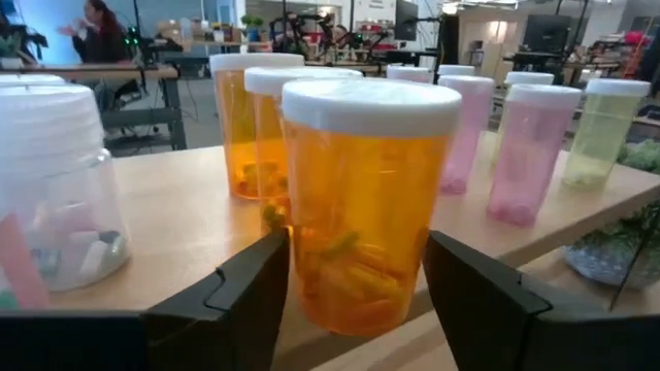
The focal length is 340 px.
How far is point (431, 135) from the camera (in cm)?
7.5
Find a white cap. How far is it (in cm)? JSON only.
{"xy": [372, 107], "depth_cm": 7.0}
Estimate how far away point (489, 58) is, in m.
3.901
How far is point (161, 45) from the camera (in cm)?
293.0
